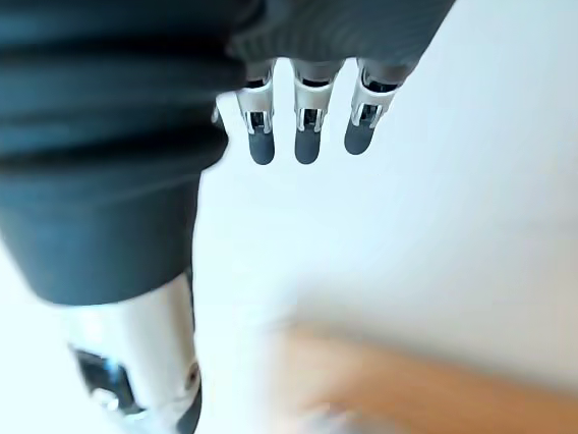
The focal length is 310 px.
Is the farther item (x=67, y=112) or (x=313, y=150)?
(x=313, y=150)

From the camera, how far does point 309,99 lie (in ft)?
0.47

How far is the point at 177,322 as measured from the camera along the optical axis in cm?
6.4

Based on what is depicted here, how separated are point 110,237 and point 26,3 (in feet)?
0.10

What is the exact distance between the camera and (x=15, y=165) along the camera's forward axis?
4.2 cm

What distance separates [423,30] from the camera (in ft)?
0.22

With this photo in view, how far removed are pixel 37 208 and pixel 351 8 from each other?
60mm

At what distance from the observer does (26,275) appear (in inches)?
2.09

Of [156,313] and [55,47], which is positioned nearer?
[55,47]

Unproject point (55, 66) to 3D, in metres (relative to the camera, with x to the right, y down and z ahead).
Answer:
(-0.028, -0.018, 0.038)

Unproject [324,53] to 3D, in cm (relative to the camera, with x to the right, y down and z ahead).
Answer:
(0.7, -3.4, 6.6)

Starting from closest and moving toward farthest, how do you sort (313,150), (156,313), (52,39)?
1. (52,39)
2. (156,313)
3. (313,150)

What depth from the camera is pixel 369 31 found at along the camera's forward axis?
0.06 meters

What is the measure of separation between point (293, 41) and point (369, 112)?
100mm

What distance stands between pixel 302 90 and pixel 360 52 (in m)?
0.07

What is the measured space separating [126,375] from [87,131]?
47mm

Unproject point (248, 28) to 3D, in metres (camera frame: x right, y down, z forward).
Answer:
(-0.007, -0.031, 0.053)

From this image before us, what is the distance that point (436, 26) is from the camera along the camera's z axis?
2.78 inches

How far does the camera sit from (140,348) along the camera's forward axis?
0.196 feet

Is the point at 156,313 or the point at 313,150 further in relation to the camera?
the point at 313,150

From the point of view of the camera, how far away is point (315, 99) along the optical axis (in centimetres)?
15.9

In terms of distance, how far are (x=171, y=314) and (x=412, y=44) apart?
7.9 centimetres

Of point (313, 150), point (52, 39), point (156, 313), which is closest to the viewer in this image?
point (52, 39)
